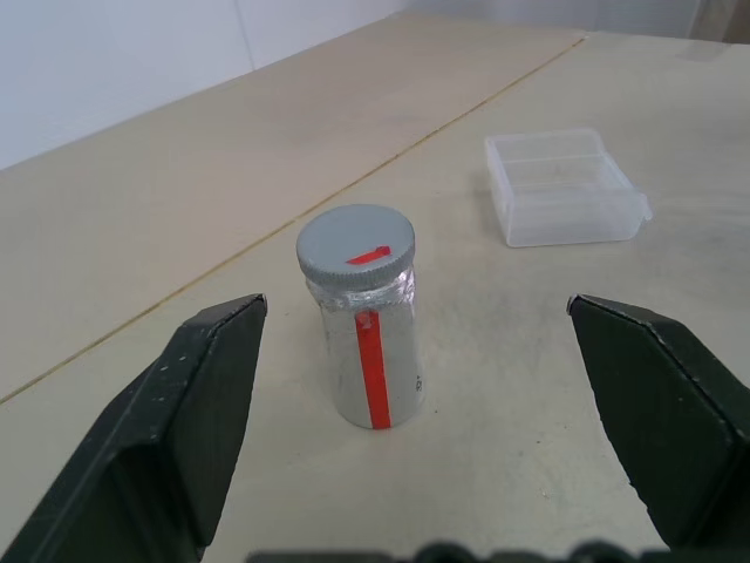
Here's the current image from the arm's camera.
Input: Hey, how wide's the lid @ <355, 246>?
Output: The lid @ <355, 246> is approximately 4.8 cm in width.
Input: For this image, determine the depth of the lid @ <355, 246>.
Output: From the lens, the lid @ <355, 246> is about 18.7 cm away.
